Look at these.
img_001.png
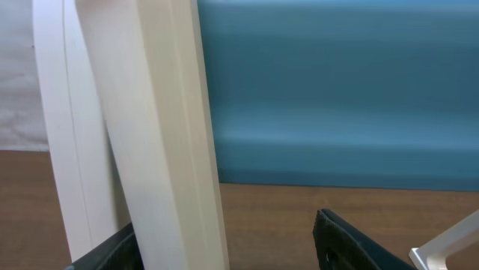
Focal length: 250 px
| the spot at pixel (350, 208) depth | 35.6 centimeters |
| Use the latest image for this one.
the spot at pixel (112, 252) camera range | 6.7 centimeters |
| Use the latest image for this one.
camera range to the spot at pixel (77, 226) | 10.2 centimeters |
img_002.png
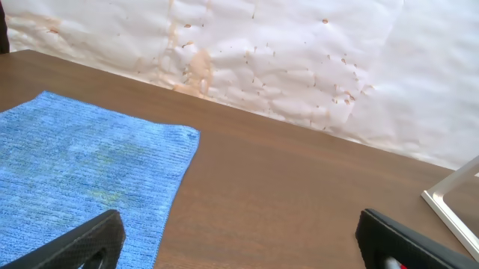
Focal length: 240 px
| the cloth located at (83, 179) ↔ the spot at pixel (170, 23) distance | 39.7 centimeters |
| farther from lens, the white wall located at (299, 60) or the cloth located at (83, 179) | the white wall |
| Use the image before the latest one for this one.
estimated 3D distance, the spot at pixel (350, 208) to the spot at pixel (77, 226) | 35.0 centimeters |
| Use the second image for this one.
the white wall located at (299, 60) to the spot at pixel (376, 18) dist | 17.7 centimeters |
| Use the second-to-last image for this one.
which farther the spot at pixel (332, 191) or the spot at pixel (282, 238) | the spot at pixel (332, 191) |
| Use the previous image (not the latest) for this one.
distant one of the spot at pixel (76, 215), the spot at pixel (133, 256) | the spot at pixel (76, 215) |
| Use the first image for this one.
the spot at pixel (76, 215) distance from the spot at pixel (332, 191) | 36.2 centimeters |
